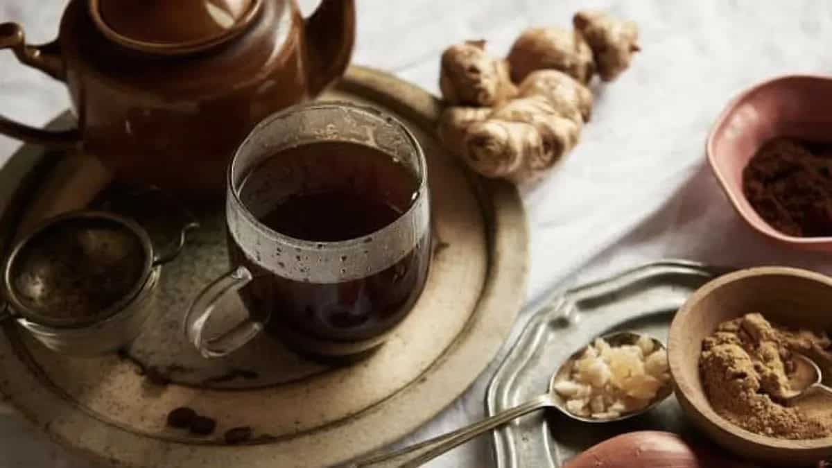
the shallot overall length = 7.0 cm
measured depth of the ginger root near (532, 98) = 77.3 cm
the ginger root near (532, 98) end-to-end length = 9.9 cm
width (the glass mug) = 8.2 cm
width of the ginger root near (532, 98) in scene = 6.2 cm
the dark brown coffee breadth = 7.6 cm
